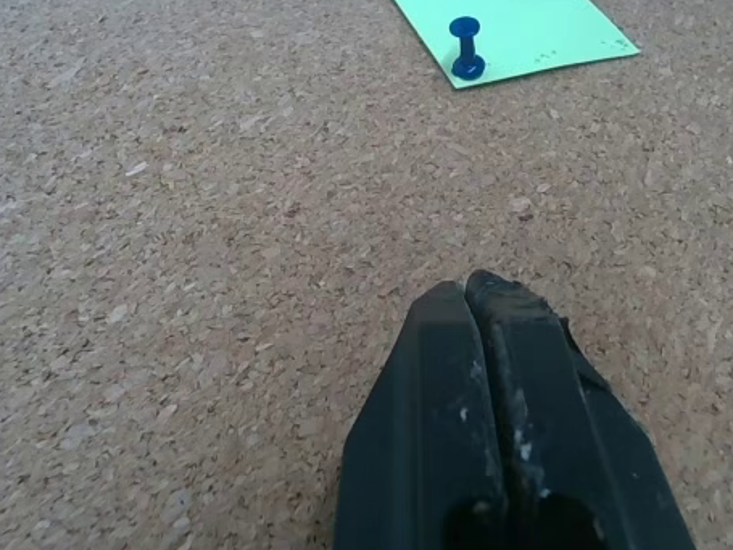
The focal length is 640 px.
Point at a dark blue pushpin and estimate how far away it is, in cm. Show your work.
Position in the image: (469, 66)
Endpoints: (465, 16), (468, 79)
Size in the image = sqrt((468 - 465)**2 + (79 - 16)**2) = 63 px
True size ~ 1.4 cm
Distance from the camera = focal length * true size / size in the image = 640 * 1.4 / 63 = 14.2 cm
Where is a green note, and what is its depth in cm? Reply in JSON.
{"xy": [540, 25], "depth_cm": 16.7}
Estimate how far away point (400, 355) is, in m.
0.081
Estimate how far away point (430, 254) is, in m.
0.115
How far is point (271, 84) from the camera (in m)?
0.148
